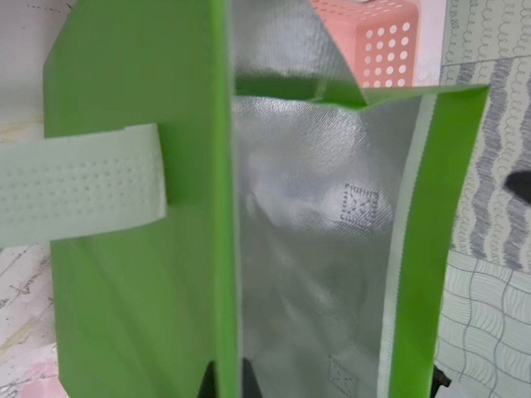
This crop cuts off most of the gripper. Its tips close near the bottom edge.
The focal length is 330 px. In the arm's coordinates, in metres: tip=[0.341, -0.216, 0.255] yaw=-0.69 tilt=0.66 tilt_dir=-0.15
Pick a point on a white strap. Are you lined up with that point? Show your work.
White strap: at (76, 185)
Spot straight below the gripper: (79, 218)
Gap right in the image ≈ -0.035 m
Gap up in the image ≈ 0.053 m
Image right, in the arm's axes = (cos(yaw), sin(yaw)) = (cos(-0.69), sin(-0.69)) = (0.771, -0.637)
Image up, in the arm's axes = (-sin(yaw), cos(yaw)) = (0.637, 0.771)
Move = gap right × image right + gap up × image up = -0.035 × (0.771, -0.637) + 0.053 × (0.637, 0.771) = (0.007, 0.063) m
New position = tip + move = (0.341, -0.216) + (0.007, 0.063) = (0.348, -0.153) m
Length of the move = √(0.007² + 0.063²) = 0.063 m
Lined up (within 0.02 m)? 0.063 ≥ 0.02, so no
